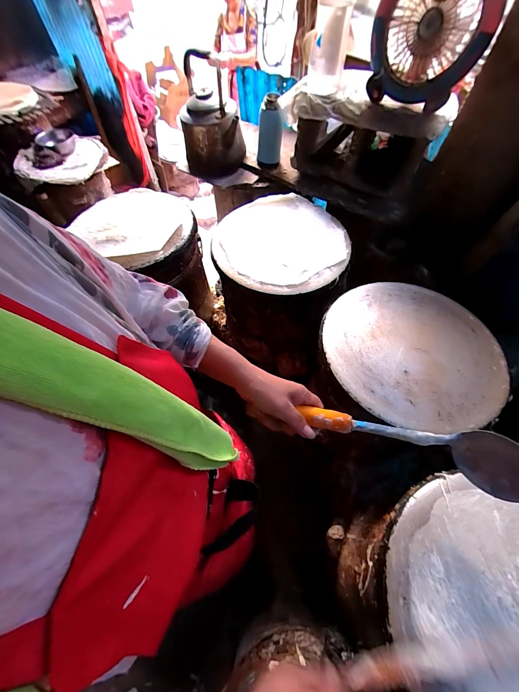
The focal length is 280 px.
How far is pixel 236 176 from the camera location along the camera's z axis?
1.061 meters

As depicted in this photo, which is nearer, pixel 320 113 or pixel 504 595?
pixel 504 595

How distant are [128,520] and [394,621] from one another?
0.400 meters

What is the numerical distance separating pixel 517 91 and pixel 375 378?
725 millimetres

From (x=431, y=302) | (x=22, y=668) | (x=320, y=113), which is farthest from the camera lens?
(x=320, y=113)

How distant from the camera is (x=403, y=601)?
0.375 metres

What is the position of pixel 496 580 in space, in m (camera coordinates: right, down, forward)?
(0.324, 0.320, 0.378)

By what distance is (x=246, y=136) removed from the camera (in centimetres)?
136.2

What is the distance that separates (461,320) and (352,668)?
0.631 metres

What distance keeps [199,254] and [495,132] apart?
87.1 centimetres

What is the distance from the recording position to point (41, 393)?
15.3 cm

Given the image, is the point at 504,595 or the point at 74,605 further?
the point at 504,595

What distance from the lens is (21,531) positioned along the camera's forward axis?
14.1 centimetres

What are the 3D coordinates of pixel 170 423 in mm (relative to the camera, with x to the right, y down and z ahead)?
(-74, 64, 228)

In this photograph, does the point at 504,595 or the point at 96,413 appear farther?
the point at 504,595

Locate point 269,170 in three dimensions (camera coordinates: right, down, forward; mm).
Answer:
(38, -662, 1044)

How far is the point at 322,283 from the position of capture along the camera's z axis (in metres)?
0.693

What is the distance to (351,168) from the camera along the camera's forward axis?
0.939m

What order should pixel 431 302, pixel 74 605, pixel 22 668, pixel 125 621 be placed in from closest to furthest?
pixel 22 668 → pixel 74 605 → pixel 125 621 → pixel 431 302

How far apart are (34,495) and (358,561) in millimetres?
598

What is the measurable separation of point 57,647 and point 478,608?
0.485m

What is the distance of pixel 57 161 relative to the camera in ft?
5.886

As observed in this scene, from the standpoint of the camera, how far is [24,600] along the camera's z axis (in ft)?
0.471
